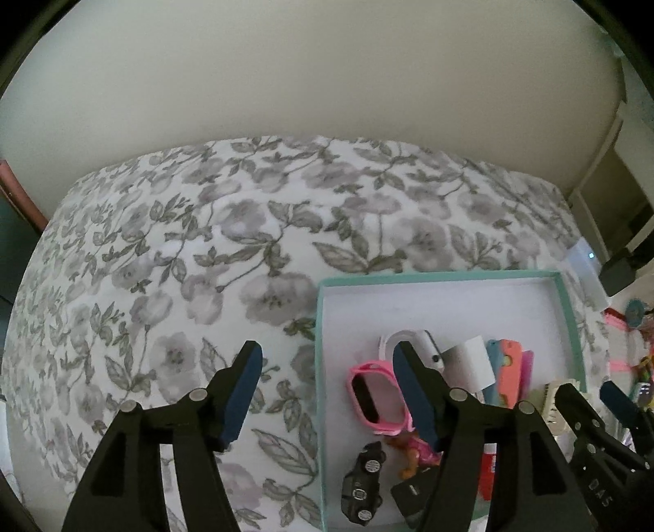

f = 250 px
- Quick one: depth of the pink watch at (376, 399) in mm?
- 189 millimeters
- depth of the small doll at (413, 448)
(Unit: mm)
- 152 millimeters
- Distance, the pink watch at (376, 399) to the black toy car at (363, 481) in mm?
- 71 millimeters
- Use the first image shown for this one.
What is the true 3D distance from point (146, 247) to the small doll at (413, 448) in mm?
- 386 millimeters
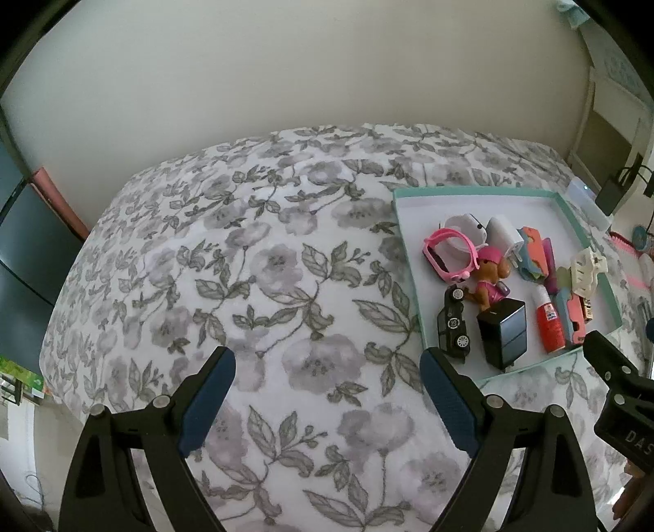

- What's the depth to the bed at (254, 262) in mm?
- 312 millimeters
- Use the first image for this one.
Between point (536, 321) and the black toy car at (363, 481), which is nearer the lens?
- the black toy car at (363, 481)
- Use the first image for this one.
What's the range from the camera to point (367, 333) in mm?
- 221 millimeters
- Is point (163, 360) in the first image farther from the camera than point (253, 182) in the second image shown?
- no
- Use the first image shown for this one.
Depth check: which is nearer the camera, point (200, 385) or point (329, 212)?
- point (200, 385)
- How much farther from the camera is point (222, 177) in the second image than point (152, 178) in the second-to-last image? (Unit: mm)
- 87 millimeters
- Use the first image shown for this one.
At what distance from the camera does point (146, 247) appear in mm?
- 284 millimeters
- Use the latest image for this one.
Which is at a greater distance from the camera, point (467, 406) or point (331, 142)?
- point (331, 142)
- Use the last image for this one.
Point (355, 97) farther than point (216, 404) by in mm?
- 356 millimeters
